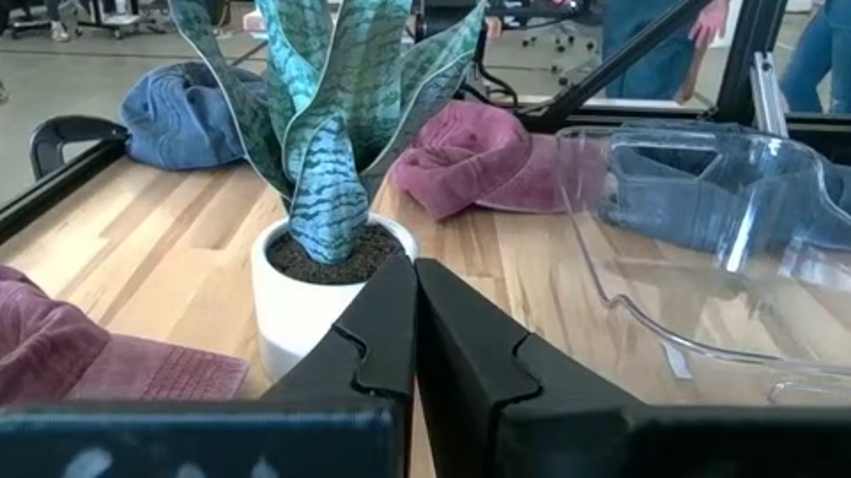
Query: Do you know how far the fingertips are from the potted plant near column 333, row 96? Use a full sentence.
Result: The separation between the fingertips and the potted plant near column 333, row 96 measures 15.4 cm.
